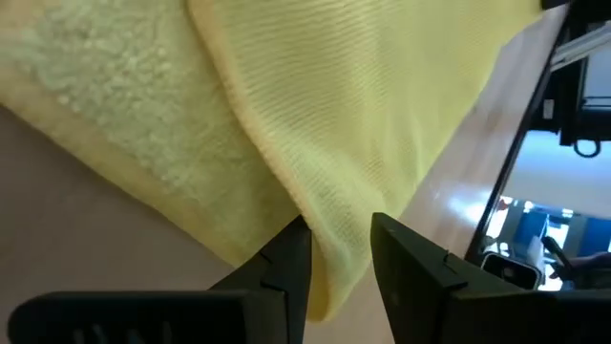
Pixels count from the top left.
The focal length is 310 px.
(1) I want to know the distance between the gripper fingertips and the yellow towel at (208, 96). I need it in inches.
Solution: 2.4 in from the fingertips.
